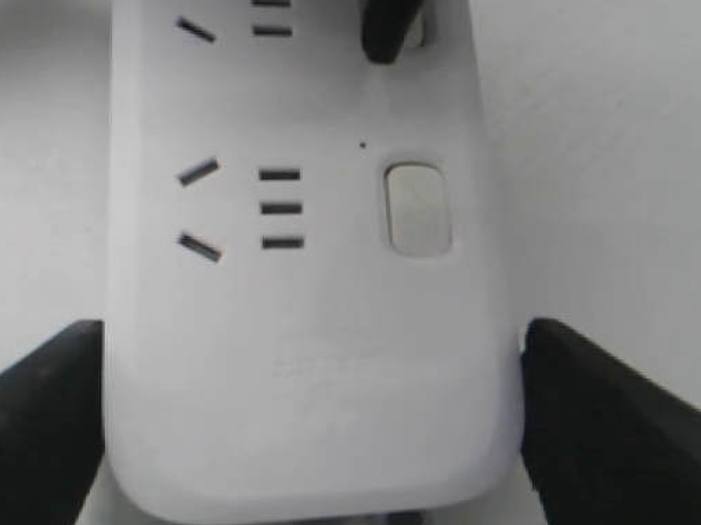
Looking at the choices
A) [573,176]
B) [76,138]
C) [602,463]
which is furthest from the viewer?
[573,176]

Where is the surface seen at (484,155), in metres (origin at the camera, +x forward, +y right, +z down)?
(0.132, 0.026, -0.021)

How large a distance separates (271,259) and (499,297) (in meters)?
0.042

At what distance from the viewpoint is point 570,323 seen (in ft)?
0.513

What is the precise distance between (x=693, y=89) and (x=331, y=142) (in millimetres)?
107

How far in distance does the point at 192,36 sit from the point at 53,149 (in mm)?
41

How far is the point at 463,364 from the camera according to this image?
0.393ft

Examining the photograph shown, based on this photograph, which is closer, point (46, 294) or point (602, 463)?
point (602, 463)

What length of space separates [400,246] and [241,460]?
0.148ft

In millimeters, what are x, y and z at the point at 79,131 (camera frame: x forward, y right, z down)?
(143, -59, -28)

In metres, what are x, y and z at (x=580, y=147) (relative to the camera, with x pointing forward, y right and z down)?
(0.167, 0.055, -0.028)

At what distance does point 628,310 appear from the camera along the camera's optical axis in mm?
160

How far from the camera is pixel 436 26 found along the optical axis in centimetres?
13.7

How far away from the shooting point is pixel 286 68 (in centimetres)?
12.8

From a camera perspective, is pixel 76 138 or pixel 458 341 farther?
pixel 76 138

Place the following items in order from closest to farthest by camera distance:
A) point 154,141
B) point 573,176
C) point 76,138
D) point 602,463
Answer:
point 602,463, point 154,141, point 76,138, point 573,176

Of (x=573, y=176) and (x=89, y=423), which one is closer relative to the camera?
(x=89, y=423)

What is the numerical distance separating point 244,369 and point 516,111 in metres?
0.096

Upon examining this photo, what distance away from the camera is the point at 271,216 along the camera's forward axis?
120mm

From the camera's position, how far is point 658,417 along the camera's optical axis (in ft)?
0.290

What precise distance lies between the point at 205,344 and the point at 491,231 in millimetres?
56

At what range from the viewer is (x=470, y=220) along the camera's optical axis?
0.128m

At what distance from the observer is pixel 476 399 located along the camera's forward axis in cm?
11.9
